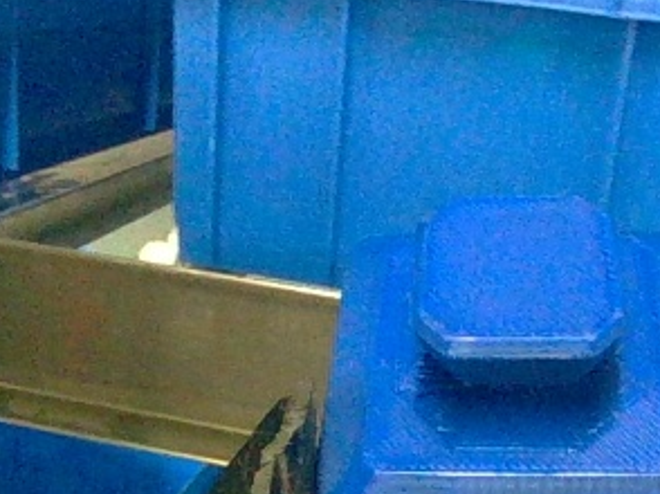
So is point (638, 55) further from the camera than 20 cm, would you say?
Yes
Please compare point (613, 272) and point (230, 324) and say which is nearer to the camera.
Point (613, 272)
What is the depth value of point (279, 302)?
Roughly 41.6 cm
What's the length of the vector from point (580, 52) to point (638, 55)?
Roughly 2.6 cm
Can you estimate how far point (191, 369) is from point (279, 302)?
Roughly 6.0 cm
